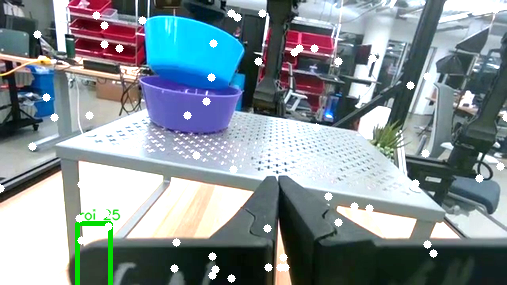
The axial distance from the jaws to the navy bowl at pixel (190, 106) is 15.9 centimetres.
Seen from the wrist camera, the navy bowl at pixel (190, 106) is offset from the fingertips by 7.6 centimetres to the left.
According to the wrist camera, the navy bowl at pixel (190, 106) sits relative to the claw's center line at 0.4 centimetres up.
